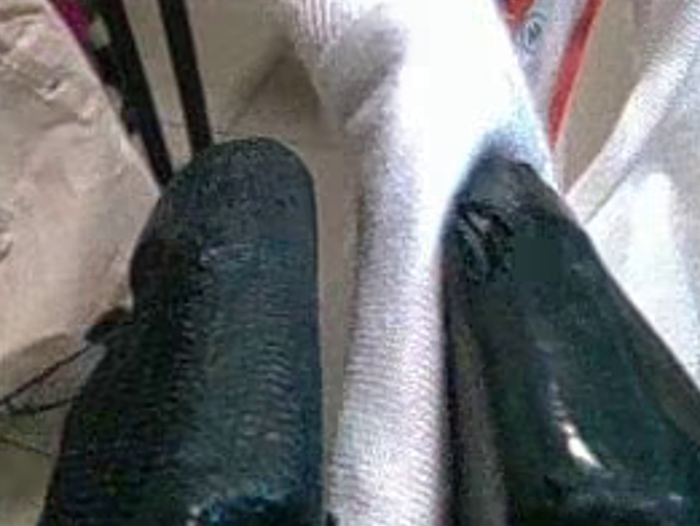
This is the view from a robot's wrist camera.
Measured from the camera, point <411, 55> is 84 mm away.
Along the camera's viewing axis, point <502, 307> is 71 mm out.
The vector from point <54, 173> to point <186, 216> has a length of 639 mm.
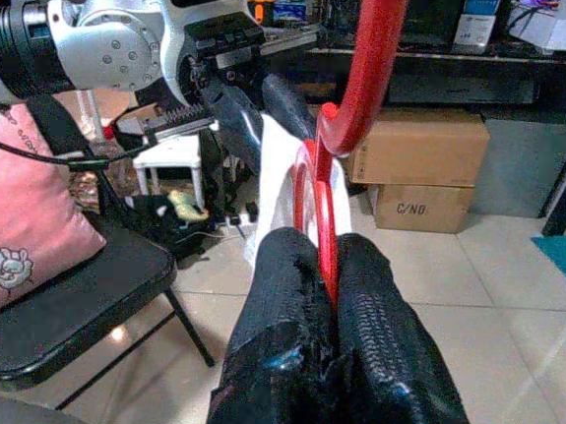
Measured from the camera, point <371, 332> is 62 mm away.
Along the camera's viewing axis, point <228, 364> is 64 mm out.
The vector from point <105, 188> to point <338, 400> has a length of 992 mm.
